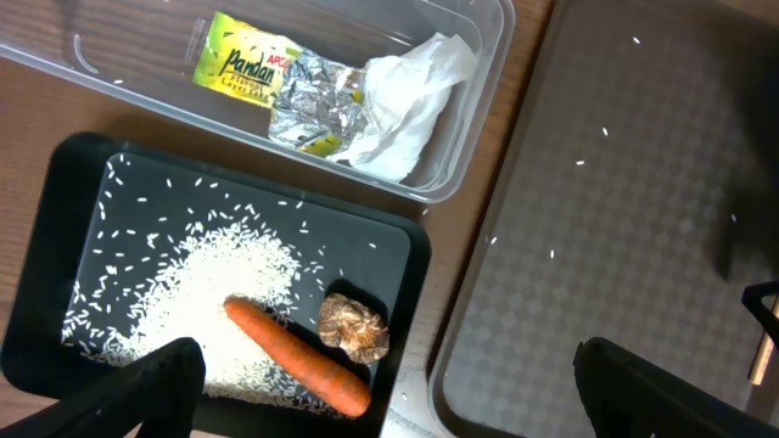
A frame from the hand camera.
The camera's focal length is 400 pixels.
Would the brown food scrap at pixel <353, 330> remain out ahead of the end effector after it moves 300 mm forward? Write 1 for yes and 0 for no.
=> 0
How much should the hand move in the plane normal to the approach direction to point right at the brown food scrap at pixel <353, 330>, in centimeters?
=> 3.0 to the left, 13.8 down
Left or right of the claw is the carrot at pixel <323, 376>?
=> left
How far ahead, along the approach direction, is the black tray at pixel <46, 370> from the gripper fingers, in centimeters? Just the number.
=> 14.1
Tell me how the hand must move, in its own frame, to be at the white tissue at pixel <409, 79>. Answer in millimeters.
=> 12 to the right, 38 up, 227 forward
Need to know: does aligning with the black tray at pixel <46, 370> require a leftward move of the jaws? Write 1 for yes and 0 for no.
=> 1
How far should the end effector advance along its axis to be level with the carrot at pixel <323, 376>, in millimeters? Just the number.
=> 146
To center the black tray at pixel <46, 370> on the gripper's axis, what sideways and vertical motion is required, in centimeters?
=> 25.8 to the left, 15.8 down
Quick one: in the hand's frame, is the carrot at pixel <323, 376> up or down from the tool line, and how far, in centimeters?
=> 16.8 down
